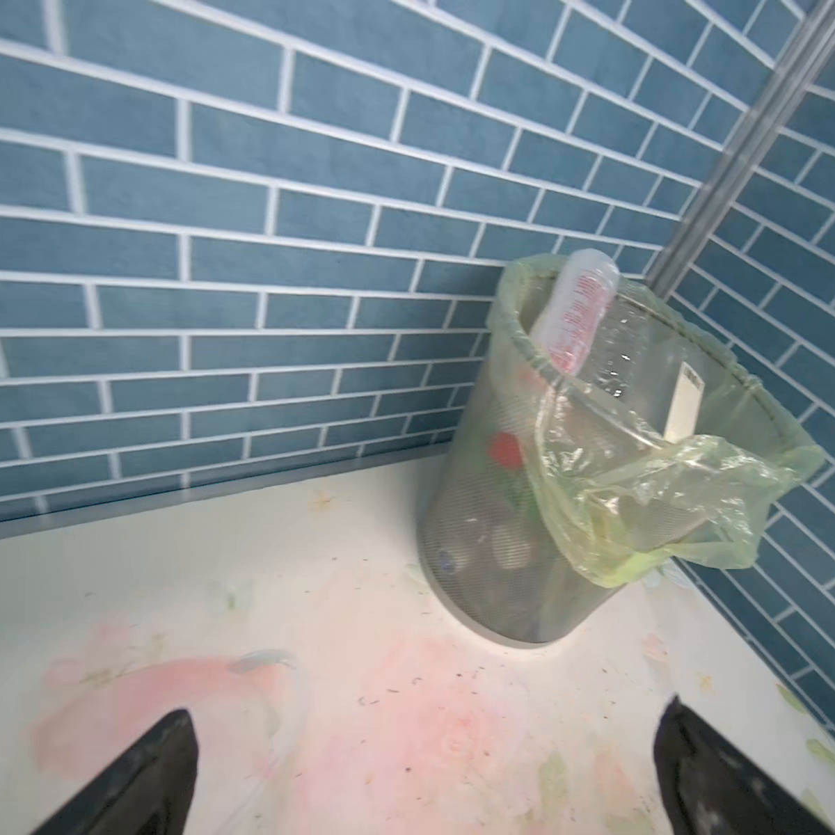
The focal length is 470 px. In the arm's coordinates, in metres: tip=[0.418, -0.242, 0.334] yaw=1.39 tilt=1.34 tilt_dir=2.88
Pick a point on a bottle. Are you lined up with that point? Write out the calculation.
Bottle: pixel (563, 328)
Where the gripper would land if it went straight down: below the picture
Offset right in the picture ≈ 0.140 m
Offset up in the picture ≈ 0.318 m
Picture right, in the arm's axes = (cos(yaw), sin(yaw)) = (cos(1.39), sin(1.39)) = (0.180, 0.984)
Picture up, in the arm's axes = (-sin(yaw), cos(yaw)) = (-0.984, 0.180)
Move = offset right × picture right + offset up × picture up = 0.140 × (0.180, 0.984) + 0.318 × (-0.984, 0.180) = (-0.288, 0.195) m
Target = tip + move = (0.418, -0.242) + (-0.288, 0.195) = (0.130, -0.047) m
Distance to move = √((-0.288)² + 0.195²) = 0.348 m
Lined up (within 0.02 m)? 0.348 ≥ 0.02, so no
